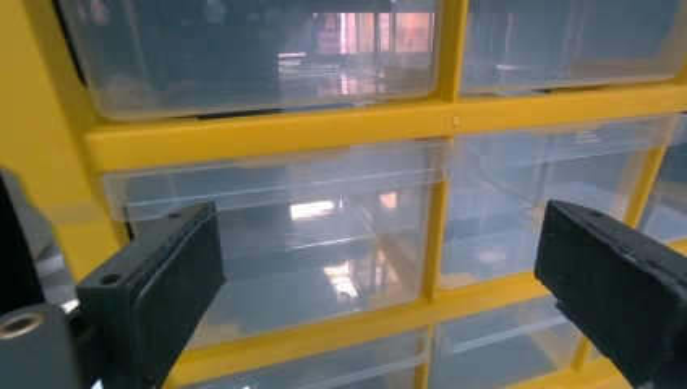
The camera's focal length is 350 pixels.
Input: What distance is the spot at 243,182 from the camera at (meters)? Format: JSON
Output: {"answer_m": 0.116}
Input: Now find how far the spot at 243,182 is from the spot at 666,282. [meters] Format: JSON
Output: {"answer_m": 0.106}
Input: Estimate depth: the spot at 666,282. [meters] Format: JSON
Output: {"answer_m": 0.061}
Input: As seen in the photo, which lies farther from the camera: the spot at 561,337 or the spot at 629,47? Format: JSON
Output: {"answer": "spot at 561,337"}
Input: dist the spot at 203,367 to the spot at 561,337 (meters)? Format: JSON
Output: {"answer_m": 0.217}
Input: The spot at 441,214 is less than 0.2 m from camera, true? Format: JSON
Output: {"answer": true}
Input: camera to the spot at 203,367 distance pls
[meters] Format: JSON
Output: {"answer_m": 0.141}
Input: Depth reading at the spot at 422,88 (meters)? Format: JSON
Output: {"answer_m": 0.131}
